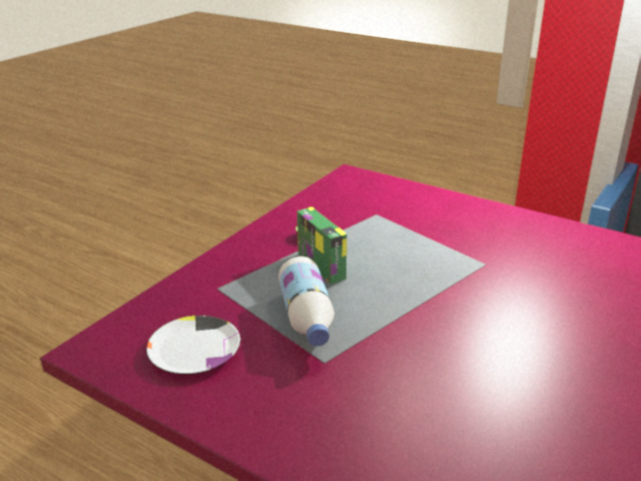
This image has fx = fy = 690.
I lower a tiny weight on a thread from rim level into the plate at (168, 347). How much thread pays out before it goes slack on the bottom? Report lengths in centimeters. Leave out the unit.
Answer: 0.9
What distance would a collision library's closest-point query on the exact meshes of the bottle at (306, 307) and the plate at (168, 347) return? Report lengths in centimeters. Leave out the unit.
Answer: 7.6
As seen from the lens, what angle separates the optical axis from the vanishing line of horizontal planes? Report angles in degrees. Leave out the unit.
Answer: 30
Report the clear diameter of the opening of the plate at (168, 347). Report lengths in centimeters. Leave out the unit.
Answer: 12.7
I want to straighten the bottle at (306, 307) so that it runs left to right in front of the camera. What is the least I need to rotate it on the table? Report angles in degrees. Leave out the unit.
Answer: 79
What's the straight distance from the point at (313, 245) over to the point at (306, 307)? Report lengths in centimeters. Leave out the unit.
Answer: 19.3
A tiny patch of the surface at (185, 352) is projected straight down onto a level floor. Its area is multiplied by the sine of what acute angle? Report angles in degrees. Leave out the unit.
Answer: 90
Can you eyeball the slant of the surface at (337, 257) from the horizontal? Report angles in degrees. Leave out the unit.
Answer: 90
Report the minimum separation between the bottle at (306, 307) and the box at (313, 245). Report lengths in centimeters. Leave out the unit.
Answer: 2.4
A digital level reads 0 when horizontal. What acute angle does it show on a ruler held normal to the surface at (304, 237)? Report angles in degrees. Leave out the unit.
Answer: 0
